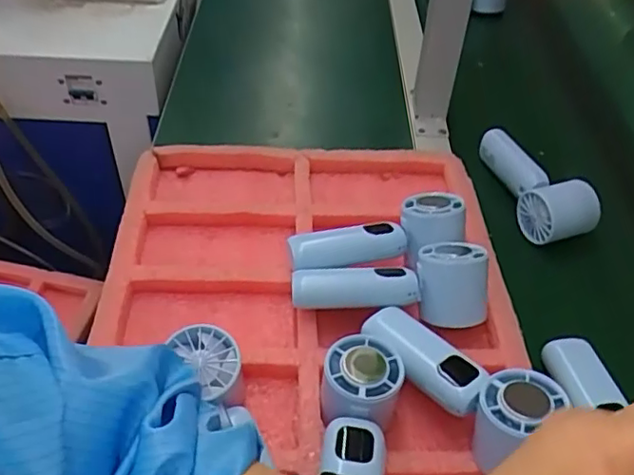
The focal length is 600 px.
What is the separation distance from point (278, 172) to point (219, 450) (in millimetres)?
342

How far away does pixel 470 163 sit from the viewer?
27.46 inches

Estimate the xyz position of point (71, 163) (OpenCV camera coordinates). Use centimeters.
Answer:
(-36.4, -10.9, 88.5)

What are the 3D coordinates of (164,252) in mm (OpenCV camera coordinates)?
(-135, 13, 527)

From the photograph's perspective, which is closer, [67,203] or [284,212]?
[284,212]

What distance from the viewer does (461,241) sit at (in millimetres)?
480

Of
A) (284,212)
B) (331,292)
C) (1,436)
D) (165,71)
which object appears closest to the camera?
(1,436)

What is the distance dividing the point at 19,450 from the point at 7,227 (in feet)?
2.46

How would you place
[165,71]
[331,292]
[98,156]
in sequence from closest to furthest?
1. [331,292]
2. [165,71]
3. [98,156]

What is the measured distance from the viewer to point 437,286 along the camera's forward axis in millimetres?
457

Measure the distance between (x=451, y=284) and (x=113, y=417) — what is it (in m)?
0.27

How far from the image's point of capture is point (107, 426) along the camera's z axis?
0.930 feet

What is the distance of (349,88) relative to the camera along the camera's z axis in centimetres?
95.1

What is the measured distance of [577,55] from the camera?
101.6 centimetres

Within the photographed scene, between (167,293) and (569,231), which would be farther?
(569,231)

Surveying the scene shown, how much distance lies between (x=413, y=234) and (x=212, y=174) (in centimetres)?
22.1

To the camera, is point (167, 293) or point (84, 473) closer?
point (84, 473)

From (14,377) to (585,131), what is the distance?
3.045ft

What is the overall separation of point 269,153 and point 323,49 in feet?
1.19

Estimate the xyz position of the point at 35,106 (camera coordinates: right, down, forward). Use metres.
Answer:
(-0.368, -0.171, 0.782)

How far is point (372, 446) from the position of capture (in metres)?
0.37

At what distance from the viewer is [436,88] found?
0.65 metres

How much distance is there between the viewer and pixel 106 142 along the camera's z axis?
2.826 ft
